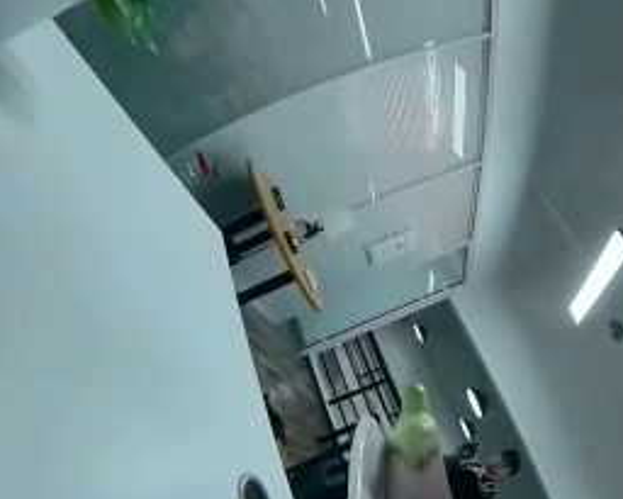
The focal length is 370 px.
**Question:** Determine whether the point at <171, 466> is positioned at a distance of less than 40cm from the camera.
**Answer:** yes

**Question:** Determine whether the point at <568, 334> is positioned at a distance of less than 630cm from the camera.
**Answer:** yes

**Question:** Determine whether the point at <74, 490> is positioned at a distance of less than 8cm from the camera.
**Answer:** no

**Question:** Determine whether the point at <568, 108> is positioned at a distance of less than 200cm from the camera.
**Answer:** no

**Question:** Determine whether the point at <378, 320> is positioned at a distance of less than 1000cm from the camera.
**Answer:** yes

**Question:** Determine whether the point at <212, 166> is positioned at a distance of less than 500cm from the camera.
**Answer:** yes

